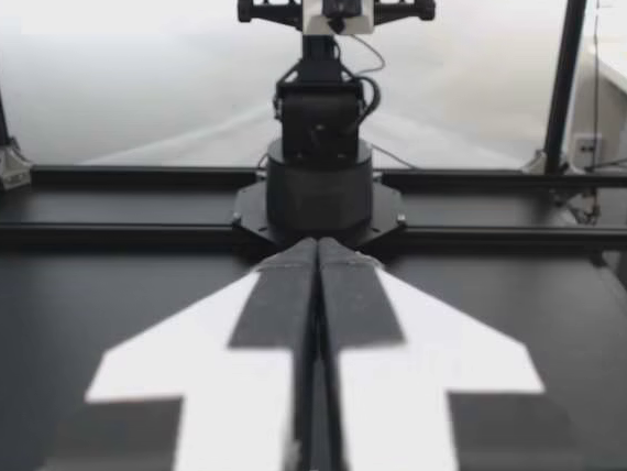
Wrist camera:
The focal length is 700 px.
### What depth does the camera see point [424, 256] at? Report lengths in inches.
30 in.

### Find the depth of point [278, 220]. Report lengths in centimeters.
Approximately 75 cm.

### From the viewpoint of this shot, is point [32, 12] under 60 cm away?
no

